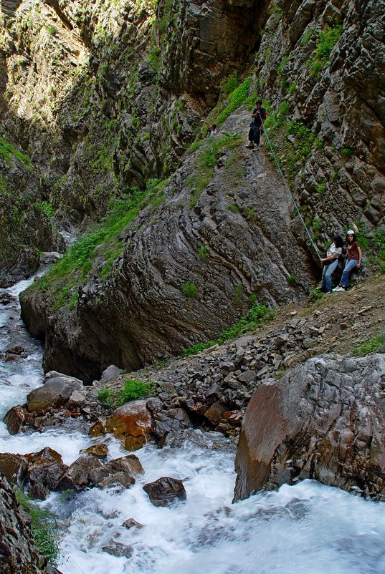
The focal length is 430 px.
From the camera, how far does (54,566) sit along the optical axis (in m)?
3.93

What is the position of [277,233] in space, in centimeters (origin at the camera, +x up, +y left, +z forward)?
(137, -219, 1115)

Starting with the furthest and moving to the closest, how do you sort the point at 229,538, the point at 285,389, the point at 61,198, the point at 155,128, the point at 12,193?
the point at 61,198, the point at 12,193, the point at 155,128, the point at 285,389, the point at 229,538

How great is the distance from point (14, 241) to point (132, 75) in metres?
12.7

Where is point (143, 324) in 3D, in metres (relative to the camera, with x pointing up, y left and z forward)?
(-1.05, 1.38, 12.15)

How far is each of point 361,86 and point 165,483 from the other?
8.80m

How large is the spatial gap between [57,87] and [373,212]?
123 ft

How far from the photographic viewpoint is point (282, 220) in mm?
11258

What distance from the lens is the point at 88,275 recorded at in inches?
631

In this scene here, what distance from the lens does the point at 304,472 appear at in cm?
496

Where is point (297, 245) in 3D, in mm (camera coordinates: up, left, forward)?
(1036, -2647, 10914)

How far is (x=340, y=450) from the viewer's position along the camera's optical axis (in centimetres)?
483

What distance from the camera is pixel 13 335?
19891 millimetres

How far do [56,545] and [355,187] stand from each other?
28.8 ft

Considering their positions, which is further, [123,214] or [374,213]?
[123,214]

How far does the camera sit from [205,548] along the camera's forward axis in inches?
182

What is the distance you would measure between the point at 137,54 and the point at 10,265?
15313 mm

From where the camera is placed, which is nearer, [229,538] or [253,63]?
[229,538]

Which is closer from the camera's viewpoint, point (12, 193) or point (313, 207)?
point (313, 207)

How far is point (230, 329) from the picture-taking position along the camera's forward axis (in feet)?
36.1

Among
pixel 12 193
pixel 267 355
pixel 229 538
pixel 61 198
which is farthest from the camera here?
pixel 61 198

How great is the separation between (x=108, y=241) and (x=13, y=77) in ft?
125

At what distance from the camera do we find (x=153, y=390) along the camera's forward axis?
9.52 m
